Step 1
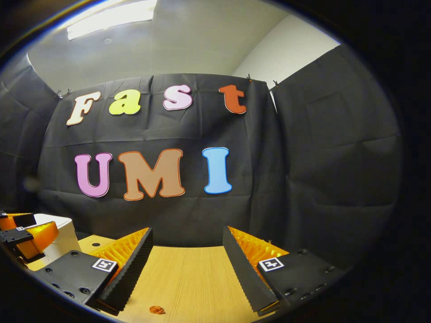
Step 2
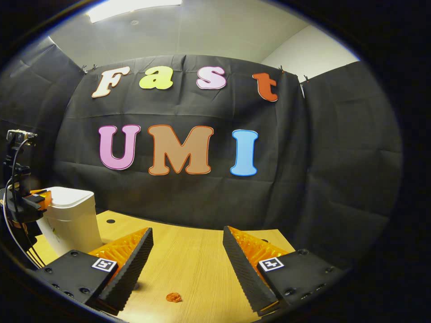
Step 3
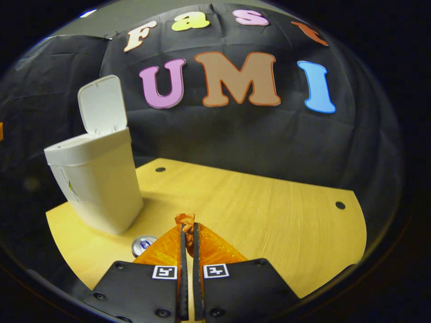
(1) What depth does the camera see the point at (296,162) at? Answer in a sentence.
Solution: It's roughly 58 cm from the lens.
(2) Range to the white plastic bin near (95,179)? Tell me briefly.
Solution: Roughly 20 cm.
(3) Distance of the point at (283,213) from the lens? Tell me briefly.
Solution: Maybe 37 cm.
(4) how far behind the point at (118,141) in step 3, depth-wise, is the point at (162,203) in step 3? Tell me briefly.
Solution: About 14 cm further away.
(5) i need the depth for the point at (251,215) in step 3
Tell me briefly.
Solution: Close to 36 cm.
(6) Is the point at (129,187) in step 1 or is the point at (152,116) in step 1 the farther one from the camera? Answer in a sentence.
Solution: The point at (152,116) in step 1, it's more distant.
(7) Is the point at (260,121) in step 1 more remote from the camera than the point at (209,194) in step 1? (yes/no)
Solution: yes
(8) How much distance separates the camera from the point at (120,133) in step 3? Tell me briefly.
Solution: About 26 cm.
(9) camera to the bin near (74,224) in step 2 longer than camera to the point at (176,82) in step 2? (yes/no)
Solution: no
